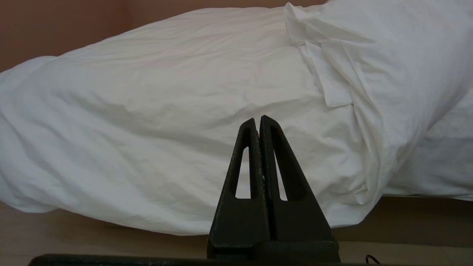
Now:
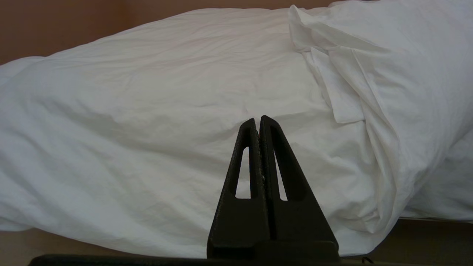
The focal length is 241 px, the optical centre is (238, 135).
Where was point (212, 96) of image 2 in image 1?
[215, 87]
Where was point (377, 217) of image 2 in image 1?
[365, 189]
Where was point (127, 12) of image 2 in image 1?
[129, 13]
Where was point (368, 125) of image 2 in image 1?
[356, 108]
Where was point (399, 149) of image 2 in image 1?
[382, 128]
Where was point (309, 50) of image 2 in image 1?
[303, 44]
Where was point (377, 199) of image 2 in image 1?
[364, 174]
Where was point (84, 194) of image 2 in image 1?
[101, 177]
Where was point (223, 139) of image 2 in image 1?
[226, 124]
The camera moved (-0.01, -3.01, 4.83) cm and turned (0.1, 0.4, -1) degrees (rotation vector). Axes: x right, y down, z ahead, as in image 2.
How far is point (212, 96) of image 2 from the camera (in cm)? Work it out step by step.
Same point in image 1: (215, 87)
Lens distortion: small
With the camera's turn undone = (215, 87) rotated by (-0.1, -0.4, 1) degrees = (214, 87)
Disparity in y = 87 - 96 = -9 px, too small to triangulate
Estimated depth ~ 48.1 cm
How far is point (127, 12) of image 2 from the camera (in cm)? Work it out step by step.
Same point in image 1: (129, 13)
Lens distortion: small
With the camera's turn undone = (129, 13) rotated by (-0.1, -0.4, 1) degrees = (129, 11)
Disparity in x = 129 - 127 = 2 px, too small to triangulate
Estimated depth ~ 241.1 cm
